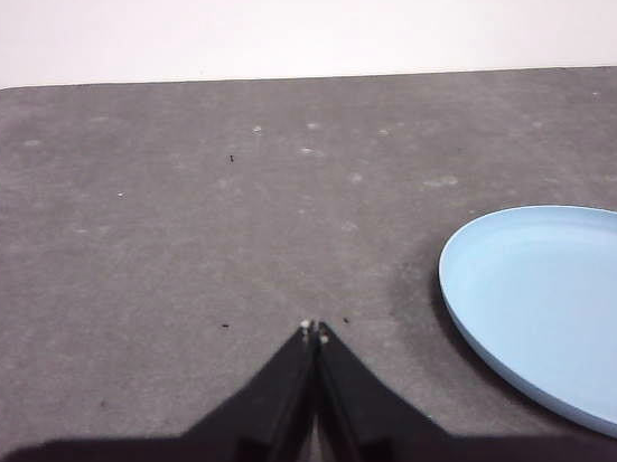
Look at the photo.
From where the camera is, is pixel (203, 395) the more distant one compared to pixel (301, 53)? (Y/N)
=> N.
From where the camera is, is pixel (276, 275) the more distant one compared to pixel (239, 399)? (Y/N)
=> Y.
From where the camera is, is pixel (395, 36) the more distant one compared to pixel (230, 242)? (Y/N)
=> Y.
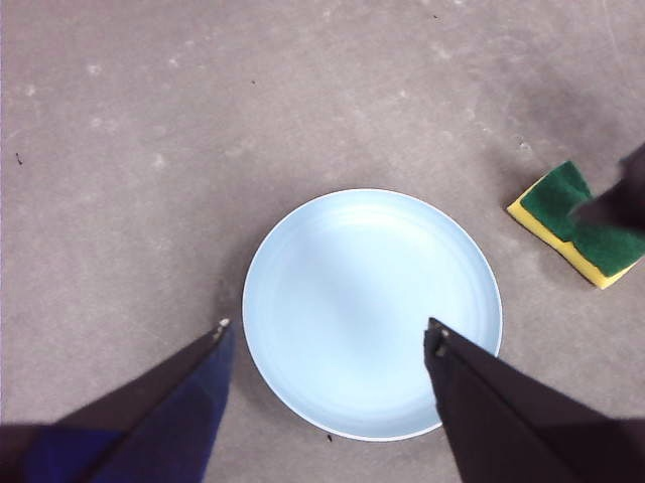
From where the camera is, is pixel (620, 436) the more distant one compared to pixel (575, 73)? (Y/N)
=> N.
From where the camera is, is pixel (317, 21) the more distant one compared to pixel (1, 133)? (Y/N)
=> Y.
